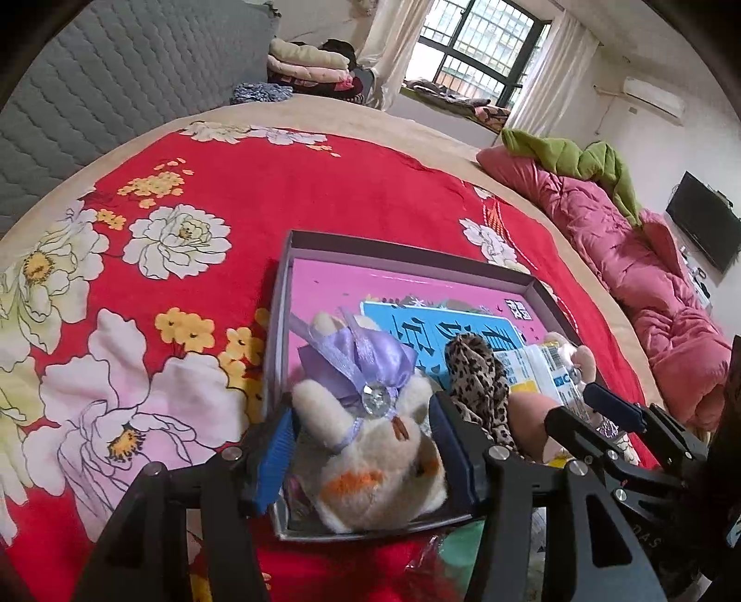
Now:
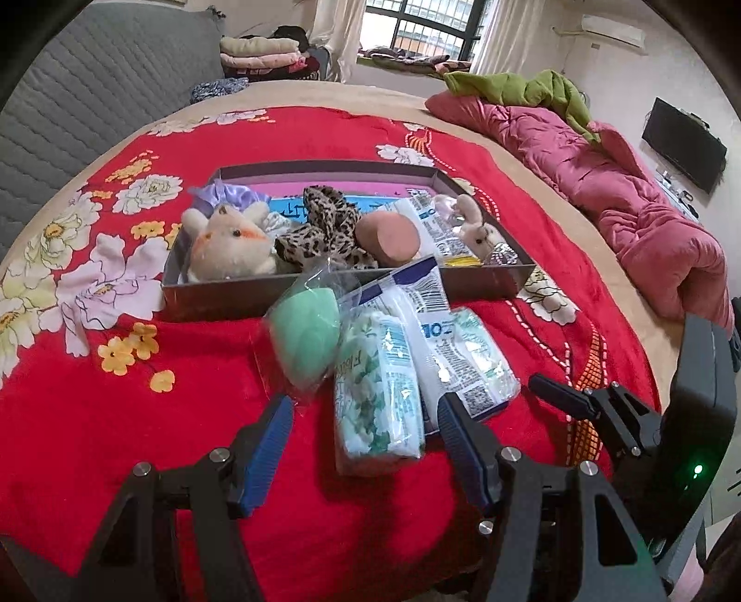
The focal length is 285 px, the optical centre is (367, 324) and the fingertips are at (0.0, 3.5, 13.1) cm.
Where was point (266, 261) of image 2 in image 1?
[438, 495]
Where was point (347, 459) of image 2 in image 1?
out of view
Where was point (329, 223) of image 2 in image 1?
[492, 412]
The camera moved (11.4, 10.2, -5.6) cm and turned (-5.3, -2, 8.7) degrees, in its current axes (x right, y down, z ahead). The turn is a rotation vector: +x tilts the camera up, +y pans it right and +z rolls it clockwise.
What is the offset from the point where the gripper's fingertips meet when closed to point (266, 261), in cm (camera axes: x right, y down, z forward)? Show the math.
In image 1: (438, 495)
Lens distortion: too large to triangulate
Depth ≈ 17.3 cm
Right of the camera ≈ -6.5 cm
Down from the camera ≈ -4.0 cm
From the fingertips = (right, down, depth) - fingertips = (-6.5, -4.0, 17.3) - (0.0, 3.5, 13.1) = (-6.5, -7.5, 4.2) cm
Is that point where the fingertips would close? no
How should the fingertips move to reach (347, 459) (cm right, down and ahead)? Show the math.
In image 1: out of view, so can't triangulate
Depth ≈ 11.6 cm
Right of the camera ≈ -0.9 cm
Down from the camera ≈ 6.0 cm
From the fingertips = (right, down, depth) - fingertips = (-0.9, 6.0, 11.6) - (0.0, 3.5, 13.1) = (-0.9, 2.5, -1.5) cm
Is that point where the fingertips would close? no
